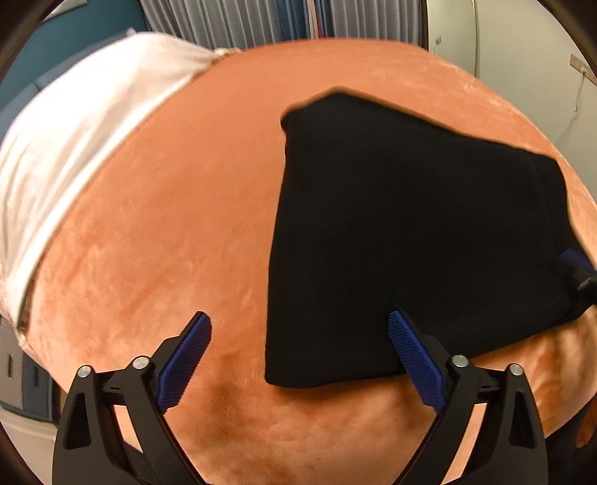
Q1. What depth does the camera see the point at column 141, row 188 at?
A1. 27.1 cm

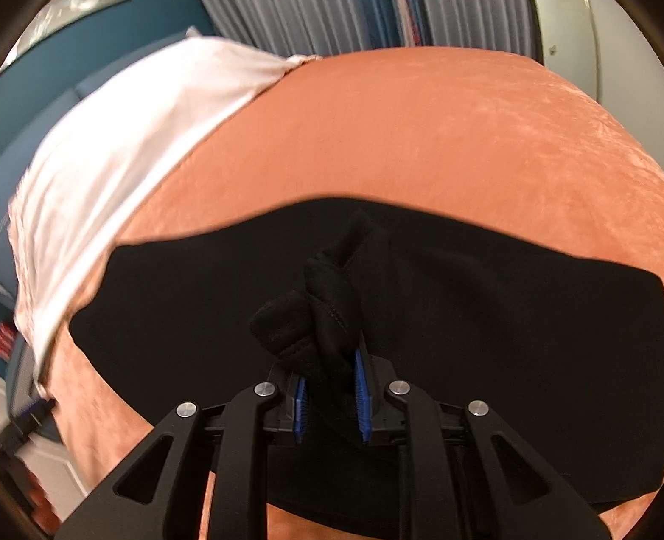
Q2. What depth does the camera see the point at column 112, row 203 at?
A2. 44.1 cm

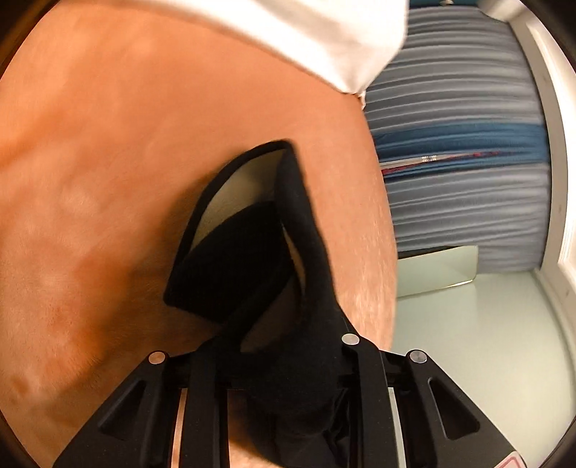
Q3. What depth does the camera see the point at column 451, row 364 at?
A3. 120.7 cm

